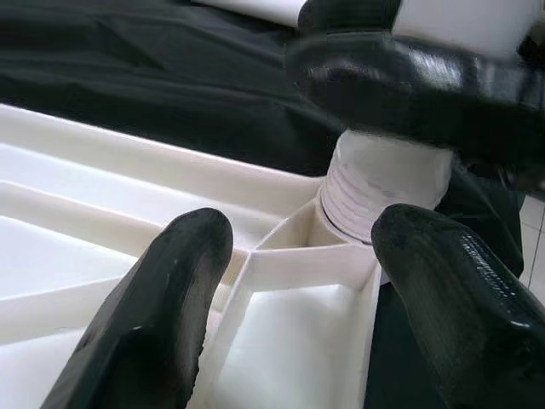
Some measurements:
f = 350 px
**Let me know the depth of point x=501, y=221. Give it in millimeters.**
211mm

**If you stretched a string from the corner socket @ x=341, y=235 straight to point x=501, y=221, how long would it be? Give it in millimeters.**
118mm

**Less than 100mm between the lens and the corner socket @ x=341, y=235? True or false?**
false

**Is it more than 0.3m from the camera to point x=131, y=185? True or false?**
false

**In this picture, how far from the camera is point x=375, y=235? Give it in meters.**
0.102m

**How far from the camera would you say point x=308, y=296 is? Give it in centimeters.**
16.1cm

